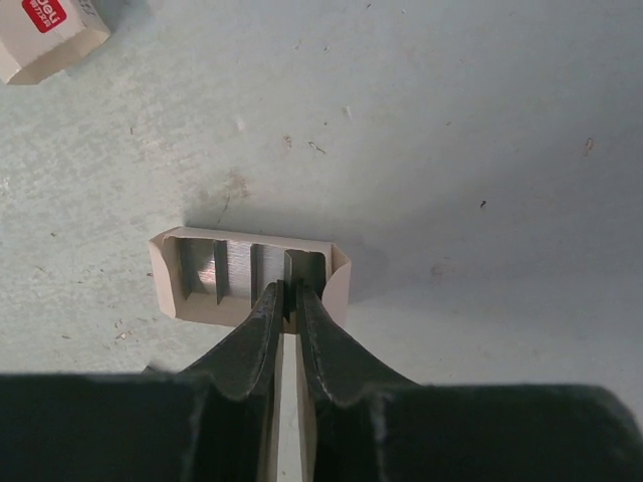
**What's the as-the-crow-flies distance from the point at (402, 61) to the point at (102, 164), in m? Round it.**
0.10 m

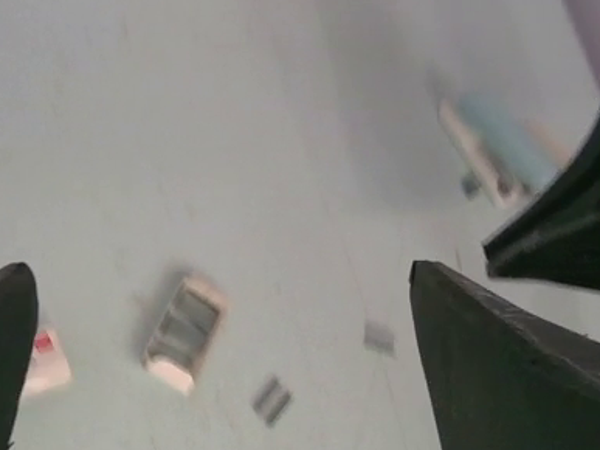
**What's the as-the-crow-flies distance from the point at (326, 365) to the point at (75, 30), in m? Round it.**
0.28 m

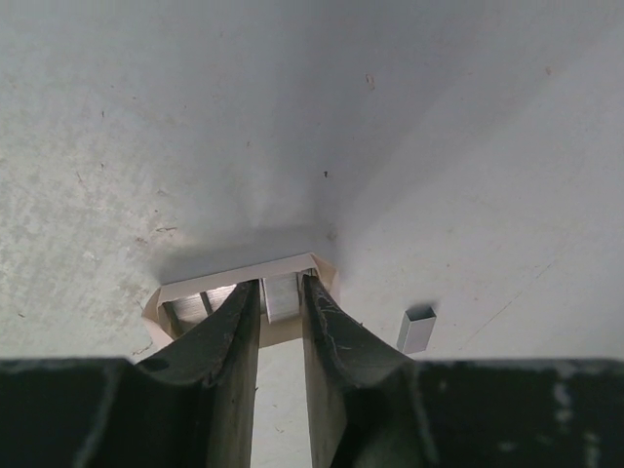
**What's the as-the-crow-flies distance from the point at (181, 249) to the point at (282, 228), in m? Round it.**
0.03 m

